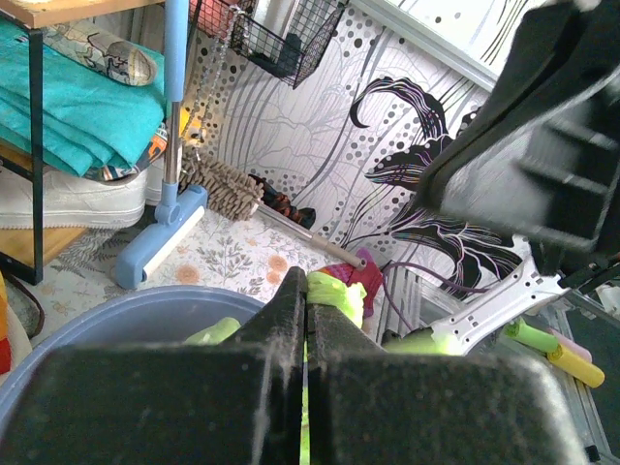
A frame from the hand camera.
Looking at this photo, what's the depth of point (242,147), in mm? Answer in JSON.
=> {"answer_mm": 885}
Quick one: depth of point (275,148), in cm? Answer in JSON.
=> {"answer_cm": 86.0}
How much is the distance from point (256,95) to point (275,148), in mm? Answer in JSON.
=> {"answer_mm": 122}
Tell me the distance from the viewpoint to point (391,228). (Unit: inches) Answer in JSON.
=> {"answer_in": 34.8}
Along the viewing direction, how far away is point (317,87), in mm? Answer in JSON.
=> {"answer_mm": 753}
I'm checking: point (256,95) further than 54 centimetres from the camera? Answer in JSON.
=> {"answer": true}
